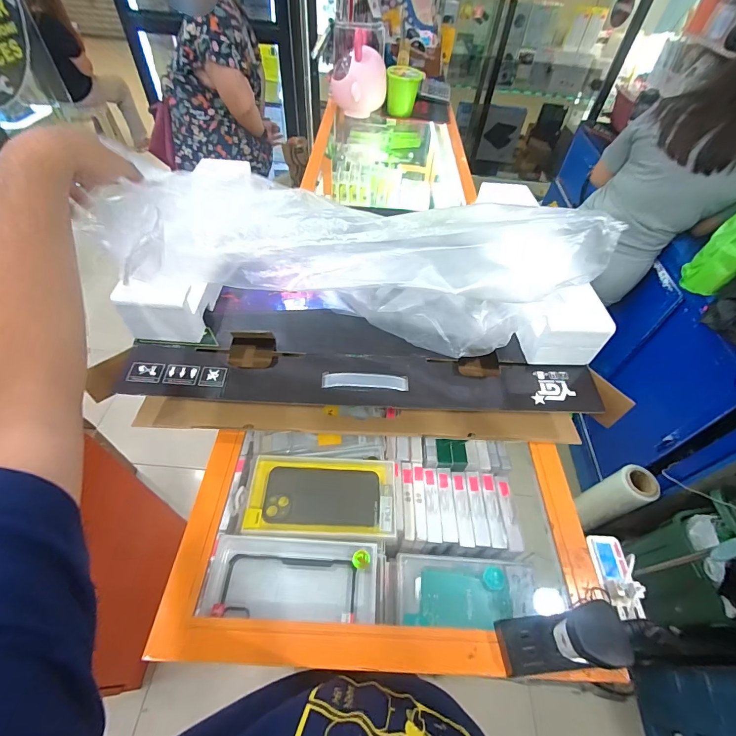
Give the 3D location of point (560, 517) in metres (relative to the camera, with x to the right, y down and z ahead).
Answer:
(0.232, 0.181, 0.448)

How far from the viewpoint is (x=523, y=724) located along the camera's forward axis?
3.898ft

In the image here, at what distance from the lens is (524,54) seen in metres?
2.128

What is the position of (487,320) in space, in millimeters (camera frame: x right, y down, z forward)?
(139, -56, 432)

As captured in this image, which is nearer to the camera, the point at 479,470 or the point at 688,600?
the point at 479,470

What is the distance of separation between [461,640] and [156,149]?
2094 millimetres

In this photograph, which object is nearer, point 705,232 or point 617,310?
point 705,232

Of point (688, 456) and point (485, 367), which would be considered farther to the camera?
point (688, 456)

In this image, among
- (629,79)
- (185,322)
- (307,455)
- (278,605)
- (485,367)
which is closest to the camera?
(278,605)

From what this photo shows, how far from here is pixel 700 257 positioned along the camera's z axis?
1.113 m

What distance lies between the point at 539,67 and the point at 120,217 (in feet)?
8.831

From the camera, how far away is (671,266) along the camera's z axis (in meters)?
1.272

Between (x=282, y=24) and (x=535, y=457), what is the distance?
2.449 meters

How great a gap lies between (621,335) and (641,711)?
130.5cm

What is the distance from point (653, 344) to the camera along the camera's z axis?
4.395 feet

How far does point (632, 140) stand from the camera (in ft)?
3.739

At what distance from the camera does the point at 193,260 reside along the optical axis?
473 millimetres

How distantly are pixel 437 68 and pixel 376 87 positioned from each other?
0.562 metres

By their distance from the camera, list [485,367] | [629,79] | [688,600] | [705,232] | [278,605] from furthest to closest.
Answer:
[629,79]
[705,232]
[688,600]
[485,367]
[278,605]

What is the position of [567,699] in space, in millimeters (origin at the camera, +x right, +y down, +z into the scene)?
(664, 1101, 1232)

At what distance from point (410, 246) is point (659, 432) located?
53.37 inches

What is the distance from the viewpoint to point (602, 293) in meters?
1.475

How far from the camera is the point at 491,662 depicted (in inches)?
14.02
